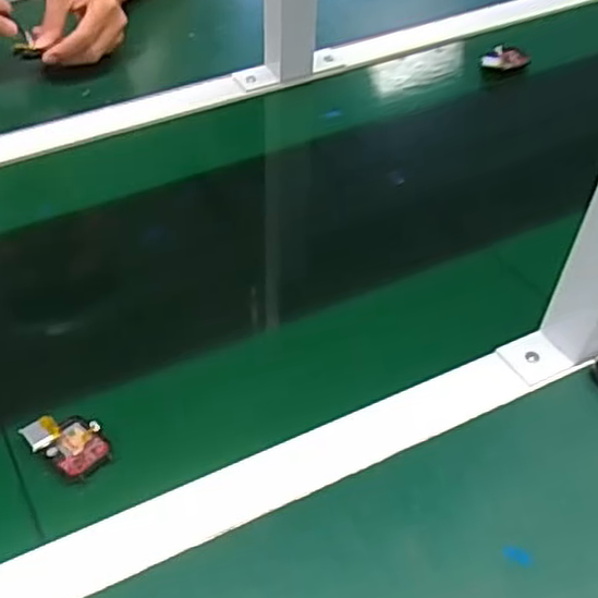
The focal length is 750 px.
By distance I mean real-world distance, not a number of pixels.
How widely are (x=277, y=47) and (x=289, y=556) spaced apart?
1.728ft

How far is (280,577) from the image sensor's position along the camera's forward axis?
41.6 centimetres

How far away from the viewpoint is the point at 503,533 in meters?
0.45

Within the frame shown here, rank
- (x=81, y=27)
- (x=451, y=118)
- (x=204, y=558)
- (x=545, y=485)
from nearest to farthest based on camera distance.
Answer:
(x=204, y=558), (x=545, y=485), (x=81, y=27), (x=451, y=118)

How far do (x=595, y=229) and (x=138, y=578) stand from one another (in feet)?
1.14

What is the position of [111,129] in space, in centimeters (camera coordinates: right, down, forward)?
(-18.2, -16.3, 73.7)

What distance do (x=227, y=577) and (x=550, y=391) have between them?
0.840 feet

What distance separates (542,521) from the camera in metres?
0.45

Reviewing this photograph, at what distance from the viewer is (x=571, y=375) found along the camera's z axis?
531 millimetres

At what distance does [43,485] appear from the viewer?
46.1 cm

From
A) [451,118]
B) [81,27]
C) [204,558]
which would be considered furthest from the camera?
[451,118]

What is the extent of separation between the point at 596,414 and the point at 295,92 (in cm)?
47.7

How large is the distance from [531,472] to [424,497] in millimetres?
71

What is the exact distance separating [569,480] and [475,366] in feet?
0.34

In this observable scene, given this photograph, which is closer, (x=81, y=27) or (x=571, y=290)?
(x=571, y=290)

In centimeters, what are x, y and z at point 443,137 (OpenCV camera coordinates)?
(16.8, -18.6, 90.6)

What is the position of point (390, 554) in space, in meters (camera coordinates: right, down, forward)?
(0.054, 0.150, 0.431)

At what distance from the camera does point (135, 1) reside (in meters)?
0.93

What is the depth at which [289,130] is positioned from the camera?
33.15 inches

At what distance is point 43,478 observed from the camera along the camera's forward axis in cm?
46.3

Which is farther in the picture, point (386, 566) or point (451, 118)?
point (451, 118)

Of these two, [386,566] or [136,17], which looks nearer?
[386,566]

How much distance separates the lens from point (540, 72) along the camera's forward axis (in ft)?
2.68
